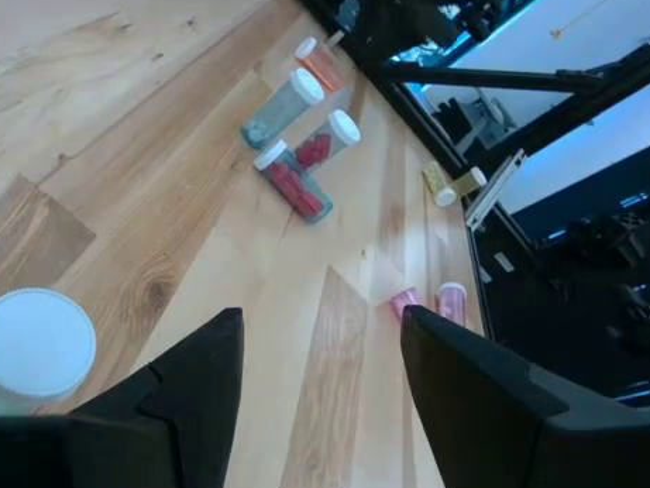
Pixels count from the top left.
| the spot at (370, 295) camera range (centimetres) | 36 |
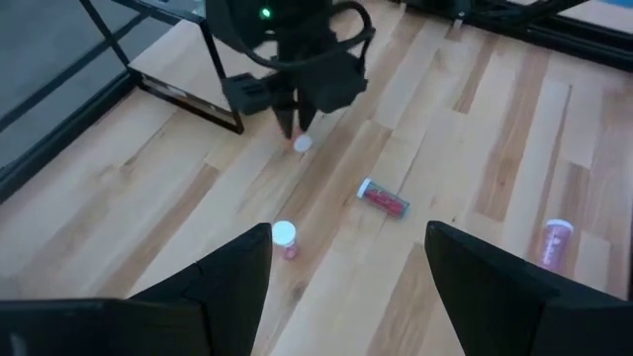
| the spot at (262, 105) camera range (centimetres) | 34 |
